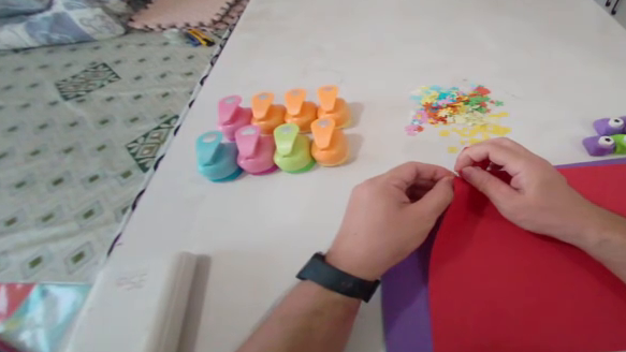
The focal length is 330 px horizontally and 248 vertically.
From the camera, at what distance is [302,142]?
412 mm

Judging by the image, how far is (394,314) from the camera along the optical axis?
309 millimetres

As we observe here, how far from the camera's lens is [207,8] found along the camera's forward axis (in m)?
1.273

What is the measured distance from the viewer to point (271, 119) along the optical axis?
45.3 cm

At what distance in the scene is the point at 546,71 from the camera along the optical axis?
399 millimetres

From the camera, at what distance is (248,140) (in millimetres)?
417

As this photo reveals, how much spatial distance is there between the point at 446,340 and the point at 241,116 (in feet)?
1.256

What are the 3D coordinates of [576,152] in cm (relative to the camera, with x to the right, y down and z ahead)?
(29.9, -2.8, 32.0)

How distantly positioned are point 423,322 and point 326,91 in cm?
33.6

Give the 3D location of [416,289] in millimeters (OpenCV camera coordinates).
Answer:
(90, 133, 311)

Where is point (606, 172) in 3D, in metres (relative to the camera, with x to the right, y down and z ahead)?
(0.311, 0.004, 0.290)

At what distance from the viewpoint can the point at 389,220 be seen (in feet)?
0.876

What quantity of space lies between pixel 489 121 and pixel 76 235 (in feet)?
2.899

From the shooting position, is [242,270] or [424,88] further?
[424,88]

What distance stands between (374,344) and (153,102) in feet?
3.434

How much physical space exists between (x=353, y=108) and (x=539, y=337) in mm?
383

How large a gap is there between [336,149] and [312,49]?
290 millimetres

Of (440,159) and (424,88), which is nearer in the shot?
(440,159)

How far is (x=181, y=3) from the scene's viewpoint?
4.375ft

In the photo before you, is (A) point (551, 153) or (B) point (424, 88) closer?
(A) point (551, 153)

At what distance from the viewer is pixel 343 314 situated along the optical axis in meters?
0.264
